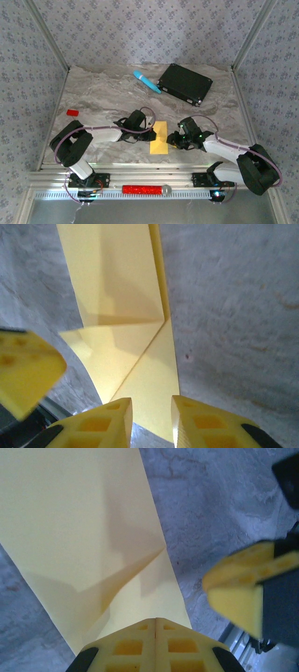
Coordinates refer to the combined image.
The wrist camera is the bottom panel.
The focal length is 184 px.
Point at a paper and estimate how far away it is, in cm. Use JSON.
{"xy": [84, 518], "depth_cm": 10.7}
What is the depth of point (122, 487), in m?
0.122
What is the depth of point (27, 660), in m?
0.092
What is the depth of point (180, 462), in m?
0.158
